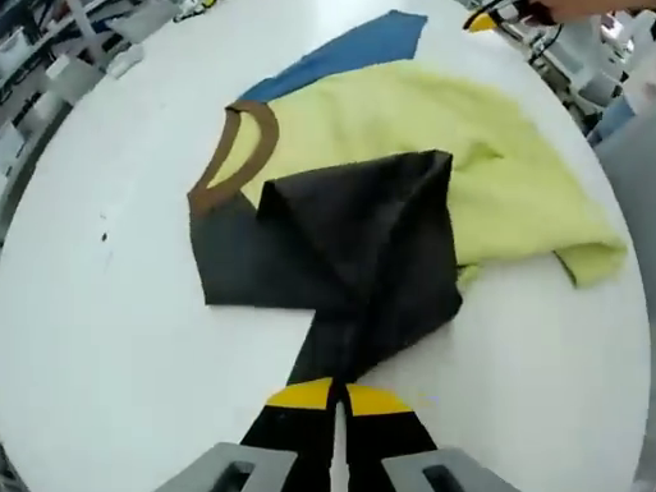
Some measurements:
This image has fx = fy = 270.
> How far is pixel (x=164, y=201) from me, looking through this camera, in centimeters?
22.7 cm
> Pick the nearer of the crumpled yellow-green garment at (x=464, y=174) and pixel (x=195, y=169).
the crumpled yellow-green garment at (x=464, y=174)
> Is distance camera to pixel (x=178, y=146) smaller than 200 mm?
no
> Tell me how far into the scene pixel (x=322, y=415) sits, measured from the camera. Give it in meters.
0.078 m
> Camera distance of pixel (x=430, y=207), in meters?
0.156 m
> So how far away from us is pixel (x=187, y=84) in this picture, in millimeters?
336 mm
